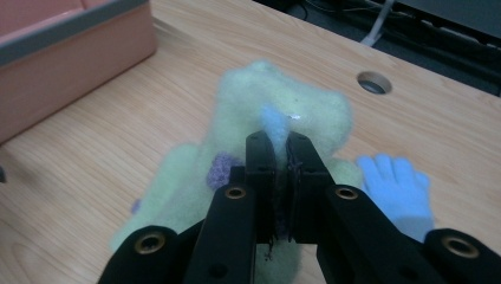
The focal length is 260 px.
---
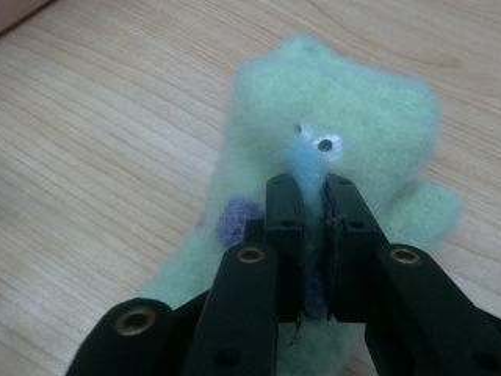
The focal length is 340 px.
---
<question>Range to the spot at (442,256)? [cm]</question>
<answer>13.1</answer>
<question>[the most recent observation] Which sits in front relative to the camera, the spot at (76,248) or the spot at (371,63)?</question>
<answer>spot at (76,248)</answer>
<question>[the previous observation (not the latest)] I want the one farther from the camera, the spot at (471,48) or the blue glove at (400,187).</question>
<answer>spot at (471,48)</answer>
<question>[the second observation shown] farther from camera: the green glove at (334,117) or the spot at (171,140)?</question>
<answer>spot at (171,140)</answer>
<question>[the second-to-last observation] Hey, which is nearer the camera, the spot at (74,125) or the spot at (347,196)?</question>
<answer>spot at (347,196)</answer>
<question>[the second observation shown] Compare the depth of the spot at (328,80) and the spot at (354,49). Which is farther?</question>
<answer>spot at (354,49)</answer>
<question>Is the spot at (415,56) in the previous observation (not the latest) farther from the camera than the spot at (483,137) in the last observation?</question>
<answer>Yes.</answer>
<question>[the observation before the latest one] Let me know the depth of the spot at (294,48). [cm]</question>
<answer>39.5</answer>
